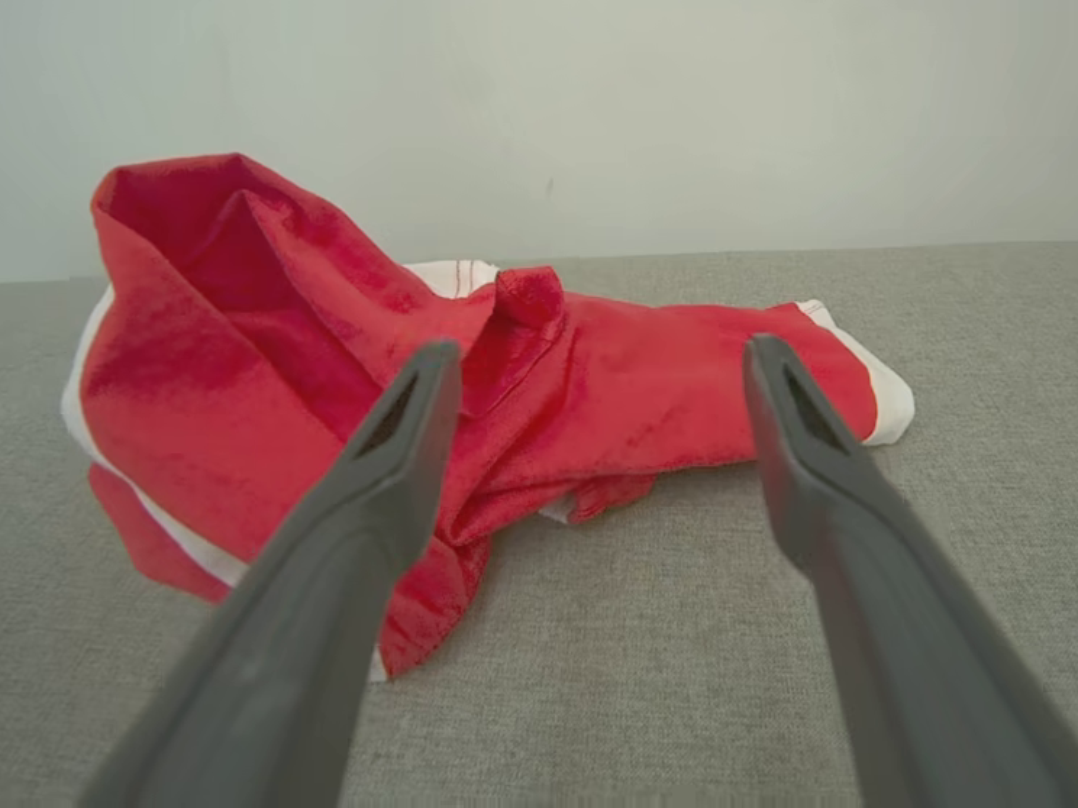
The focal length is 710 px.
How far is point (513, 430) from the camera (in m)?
0.218
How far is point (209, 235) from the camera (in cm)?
21.4
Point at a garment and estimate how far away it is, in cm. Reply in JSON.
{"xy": [278, 375], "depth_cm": 20.6}
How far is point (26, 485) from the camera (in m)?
0.292
